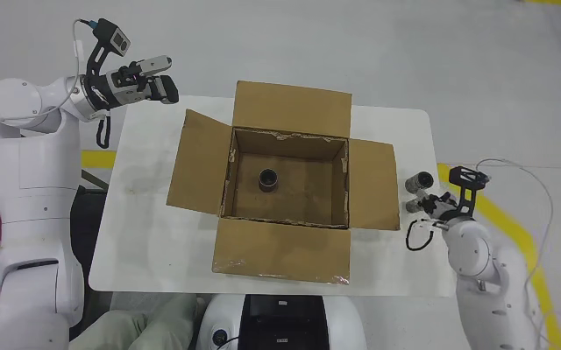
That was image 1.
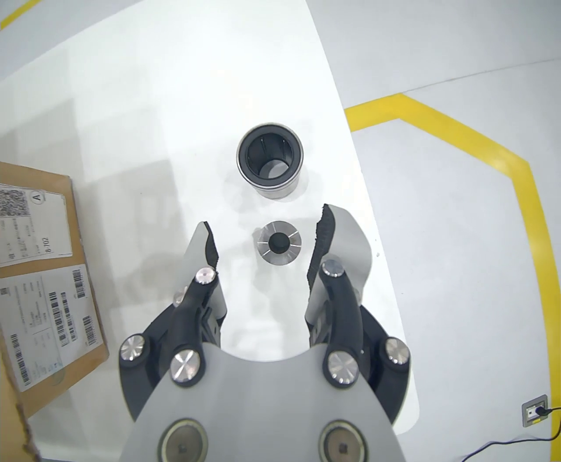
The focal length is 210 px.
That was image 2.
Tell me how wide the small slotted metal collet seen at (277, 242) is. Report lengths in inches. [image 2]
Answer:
Approx. 1.5 inches.
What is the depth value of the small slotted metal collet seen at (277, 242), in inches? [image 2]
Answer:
Approx. 6.9 inches.
